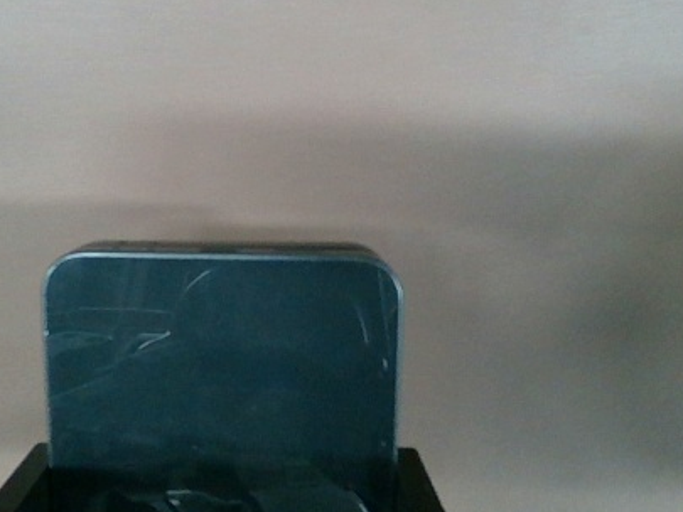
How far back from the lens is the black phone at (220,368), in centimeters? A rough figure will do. 14 cm
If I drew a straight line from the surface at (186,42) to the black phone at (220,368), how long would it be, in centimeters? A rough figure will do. 10 cm
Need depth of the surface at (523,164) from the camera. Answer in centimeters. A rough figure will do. 21 cm
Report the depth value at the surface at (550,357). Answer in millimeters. 230 mm
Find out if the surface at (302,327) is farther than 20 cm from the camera no
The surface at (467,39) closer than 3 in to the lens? no
